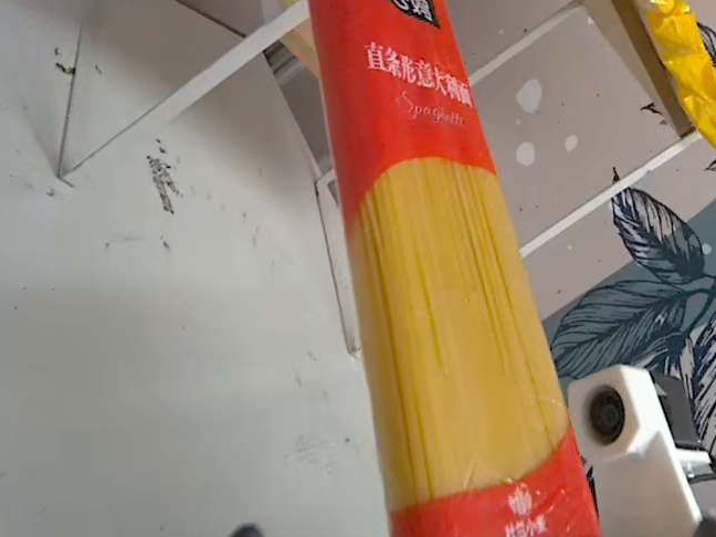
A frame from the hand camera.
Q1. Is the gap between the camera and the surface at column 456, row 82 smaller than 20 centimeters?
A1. no

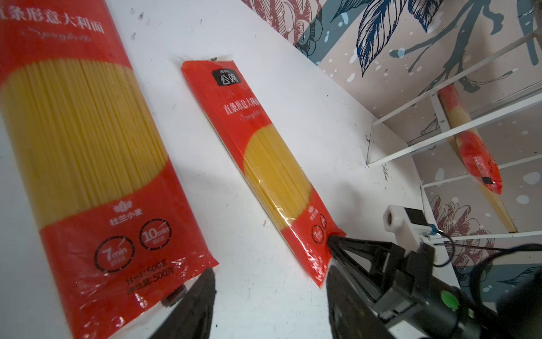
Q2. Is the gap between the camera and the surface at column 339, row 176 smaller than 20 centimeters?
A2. no

